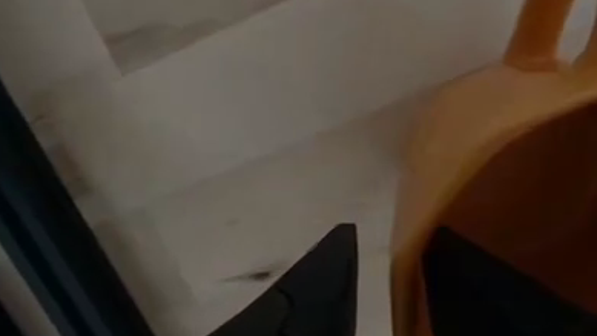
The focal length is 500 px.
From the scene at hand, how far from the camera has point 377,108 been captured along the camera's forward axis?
0.182 metres

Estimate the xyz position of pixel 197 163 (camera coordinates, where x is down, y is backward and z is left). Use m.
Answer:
(-0.002, -0.194, 0.038)

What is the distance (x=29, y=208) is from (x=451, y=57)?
158 mm

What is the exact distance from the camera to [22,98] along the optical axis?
0.190 meters

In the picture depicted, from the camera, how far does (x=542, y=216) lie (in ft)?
0.485

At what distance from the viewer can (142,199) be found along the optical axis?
20.1 centimetres

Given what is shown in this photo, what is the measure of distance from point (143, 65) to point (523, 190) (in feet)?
0.446

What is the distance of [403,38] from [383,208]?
0.066 meters

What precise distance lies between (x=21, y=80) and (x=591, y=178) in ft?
0.644

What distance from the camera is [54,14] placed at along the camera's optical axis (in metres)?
0.179

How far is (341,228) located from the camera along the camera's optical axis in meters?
0.099

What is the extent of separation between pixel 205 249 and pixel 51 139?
7.1 centimetres

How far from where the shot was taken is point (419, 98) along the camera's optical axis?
180 mm

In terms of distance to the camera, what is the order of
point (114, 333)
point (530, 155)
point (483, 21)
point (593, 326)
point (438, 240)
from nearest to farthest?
point (593, 326), point (438, 240), point (530, 155), point (483, 21), point (114, 333)

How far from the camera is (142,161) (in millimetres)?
195

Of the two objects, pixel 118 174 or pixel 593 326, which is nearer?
pixel 593 326

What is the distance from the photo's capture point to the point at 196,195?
0.199 m

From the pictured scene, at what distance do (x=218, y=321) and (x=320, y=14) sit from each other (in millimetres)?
135

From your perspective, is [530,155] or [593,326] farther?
[530,155]

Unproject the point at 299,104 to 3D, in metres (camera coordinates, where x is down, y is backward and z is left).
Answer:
(-0.023, -0.183, -0.001)

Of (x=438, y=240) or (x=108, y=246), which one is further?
(x=108, y=246)

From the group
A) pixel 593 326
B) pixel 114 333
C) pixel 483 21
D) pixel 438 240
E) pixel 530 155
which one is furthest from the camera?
pixel 114 333

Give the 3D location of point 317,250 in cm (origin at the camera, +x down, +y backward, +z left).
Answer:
(1.5, -8.8, -0.3)
